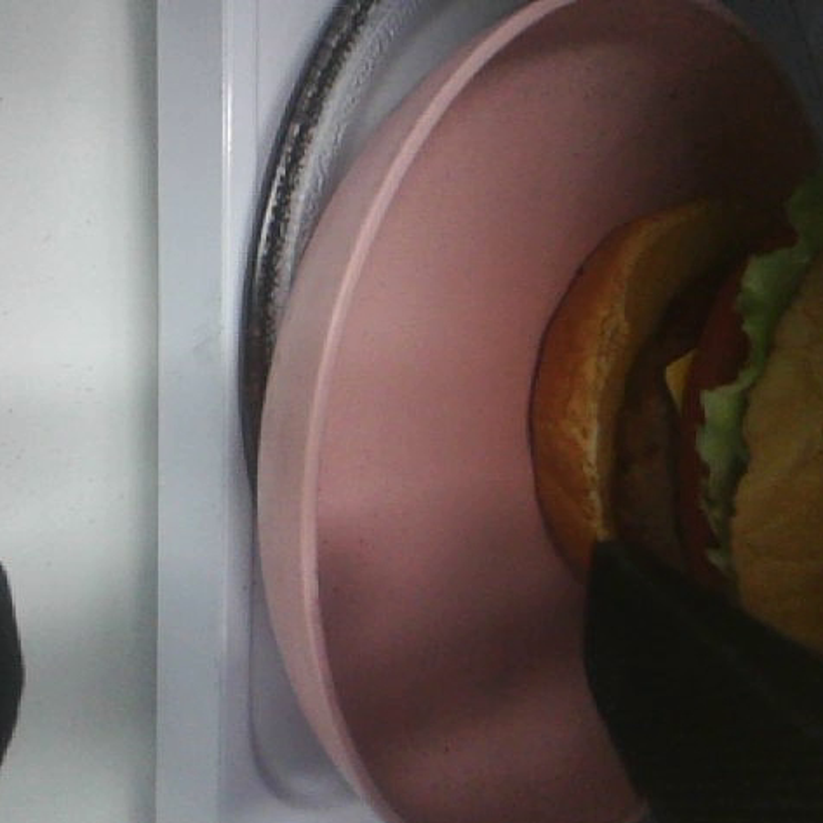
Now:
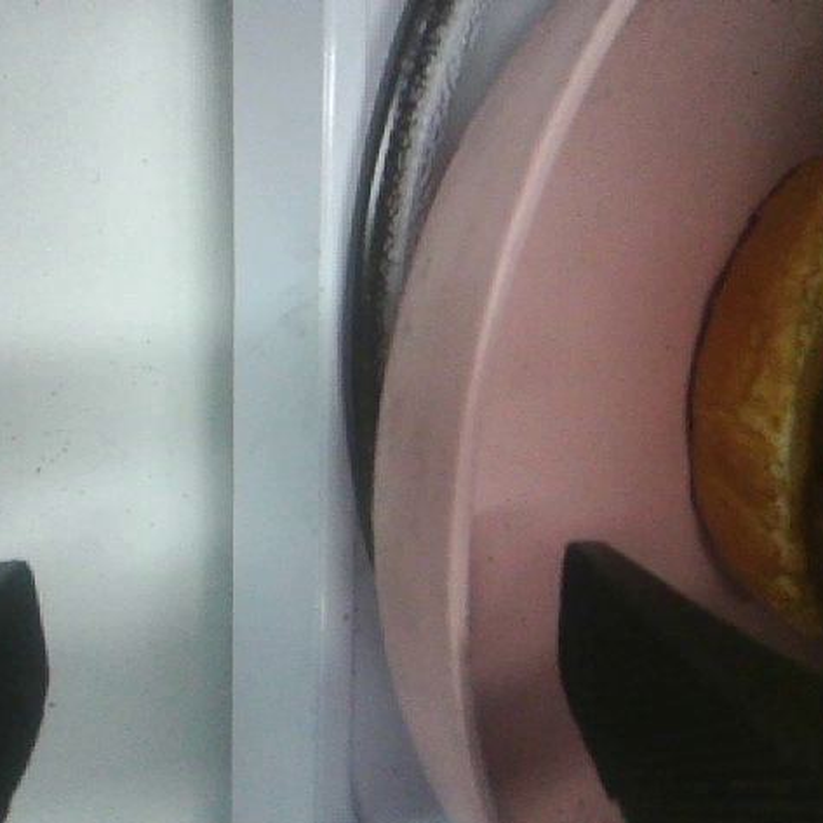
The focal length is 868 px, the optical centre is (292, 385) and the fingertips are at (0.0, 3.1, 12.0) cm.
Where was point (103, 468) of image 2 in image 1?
[50, 472]
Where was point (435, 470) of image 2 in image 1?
[291, 460]
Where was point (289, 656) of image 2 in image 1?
[203, 629]
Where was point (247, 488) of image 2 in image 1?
[168, 485]
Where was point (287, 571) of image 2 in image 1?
[199, 552]
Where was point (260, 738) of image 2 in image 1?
[179, 706]
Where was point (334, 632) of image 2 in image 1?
[237, 604]
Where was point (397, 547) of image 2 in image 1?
[273, 529]
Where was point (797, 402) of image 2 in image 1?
[599, 416]
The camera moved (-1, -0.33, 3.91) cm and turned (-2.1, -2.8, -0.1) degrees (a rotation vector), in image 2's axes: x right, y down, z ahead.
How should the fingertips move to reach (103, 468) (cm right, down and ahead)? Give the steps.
In image 1: (50, 472)
Lens distortion: small, but there's too little parallax to triangulate reliably
Depth ≈ 16.5 cm
Right of the camera = (x - centre x) · depth / focal length = (103 - 292) · 16.5 / 868 = -3.6 cm
Down from the camera = (y - centre y) · depth / focal length = (468 - 385) · 16.5 / 868 = 1.6 cm
Offset = (right, down, depth) - fingertips = (-3.6, 1.6, 16.5) - (0.0, 3.1, 12.0) = (-3.6, -1.5, 4.5) cm
If I closed now, would that point be between the fingertips? no
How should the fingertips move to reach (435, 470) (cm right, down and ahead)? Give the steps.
In image 1: (291, 460)
Lens distortion: small
Corrected for the turn = (291, 460) rotated by (2.1, 2.8, 0.1) degrees = (333, 428)
Parallax in x = 333 - 435 = -102 px
Pixels from centre = 333 - 292 = 41 px
Depth = (focal length · move right - pixels from centre · move ahead) / parallax = (868 · (-1) - 41 · 3.91) / (-102) = (-868 - 160.31) / (-102) = -1028.31 / (-102) = 10.1 cm
Right of the camera = (x - centre x) · depth / focal length = (435 - 292) · 10.1 / 868 = 1.7 cm
Down from the camera = (y - centre y) · depth / focal length = (470 - 385) · 10.1 / 868 = 1.0 cm
Offset = (right, down, depth) - fingertips = (1.7, 1.0, 10.1) - (0.0, 3.1, 12.0) = (1.7, -2.1, -1.9) cm
If I closed now, would that point be between the fingertips? no
